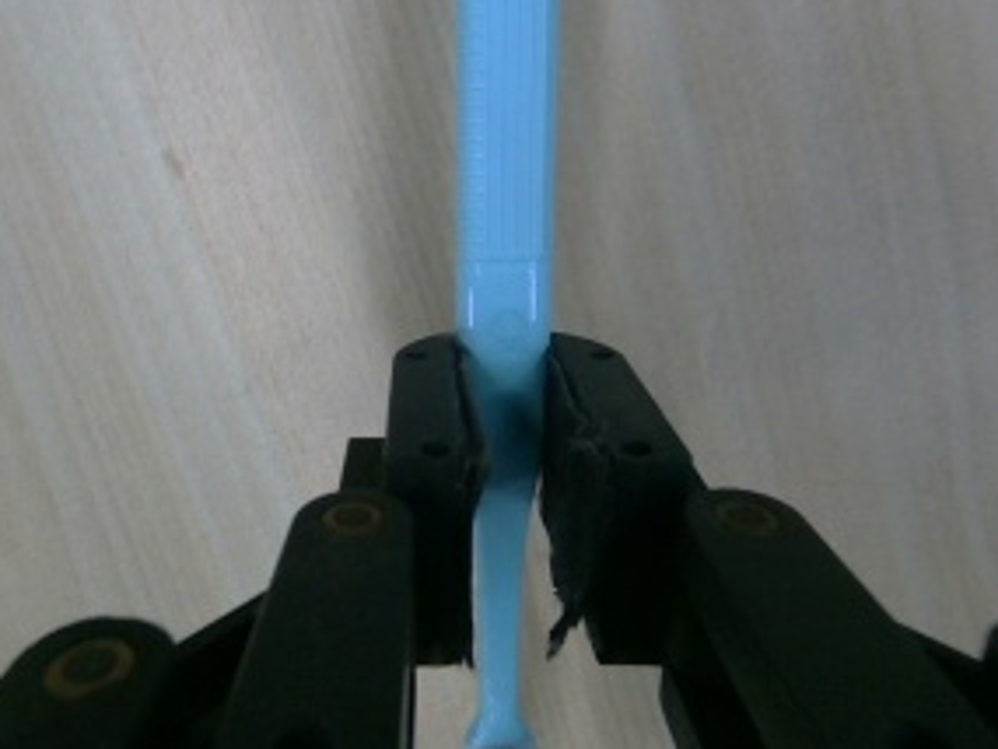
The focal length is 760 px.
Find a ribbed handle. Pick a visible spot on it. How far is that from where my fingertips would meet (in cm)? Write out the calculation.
Where the fingertips would meet: pixel (505, 393), depth ~ 11.4 cm
Ribbed handle: pixel (506, 117), depth ~ 9.0 cm
Forward = object depth - fingertip depth = 9.0 - 11.4 = -2.4 cm
Right of the fingertips ~ -0.2 cm
Down from the fingertips ~ -3.4 cm
Total distance = sqrt(forward**2 + right**2 + down**2) = sqrt((-2.4)**2 + (-0.2)**2 + (-3.4)**2) = 4.2 cm
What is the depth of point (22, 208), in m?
0.127
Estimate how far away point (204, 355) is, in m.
0.132
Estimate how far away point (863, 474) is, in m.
0.135
